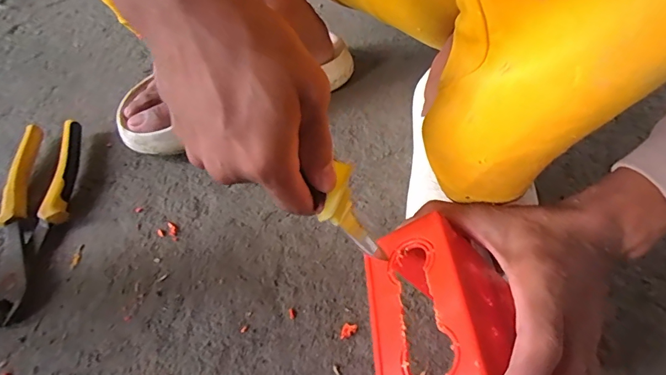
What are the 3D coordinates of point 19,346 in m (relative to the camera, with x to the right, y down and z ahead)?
(-0.246, 0.124, 0.339)

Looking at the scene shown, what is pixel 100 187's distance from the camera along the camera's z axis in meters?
0.421

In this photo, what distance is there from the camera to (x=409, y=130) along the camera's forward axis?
45.3 cm

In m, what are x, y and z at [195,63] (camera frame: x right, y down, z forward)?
(-0.062, -0.056, 0.186)

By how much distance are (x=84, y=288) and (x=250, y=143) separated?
267 mm

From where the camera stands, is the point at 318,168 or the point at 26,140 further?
the point at 26,140

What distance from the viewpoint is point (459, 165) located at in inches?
9.24

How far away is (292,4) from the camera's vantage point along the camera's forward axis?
1.363 ft

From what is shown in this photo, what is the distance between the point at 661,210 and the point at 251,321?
0.298 metres

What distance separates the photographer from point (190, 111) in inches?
7.88

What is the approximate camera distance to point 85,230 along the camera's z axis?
0.395 metres

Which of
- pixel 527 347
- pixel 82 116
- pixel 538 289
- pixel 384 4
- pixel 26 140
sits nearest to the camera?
pixel 527 347

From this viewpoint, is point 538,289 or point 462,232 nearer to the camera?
point 538,289

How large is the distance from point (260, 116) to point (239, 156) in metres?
0.022

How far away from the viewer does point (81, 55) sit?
55.7cm

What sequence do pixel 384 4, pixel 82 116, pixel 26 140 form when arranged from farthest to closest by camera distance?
1. pixel 82 116
2. pixel 26 140
3. pixel 384 4

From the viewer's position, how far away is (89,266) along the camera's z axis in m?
0.375

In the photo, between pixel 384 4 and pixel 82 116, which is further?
pixel 82 116

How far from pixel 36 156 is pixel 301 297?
317mm

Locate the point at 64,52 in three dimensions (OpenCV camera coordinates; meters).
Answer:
(-0.359, -0.181, 0.560)

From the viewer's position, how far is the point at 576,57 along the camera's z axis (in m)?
0.135

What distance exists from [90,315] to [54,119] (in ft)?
0.824

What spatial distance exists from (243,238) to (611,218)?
287 mm
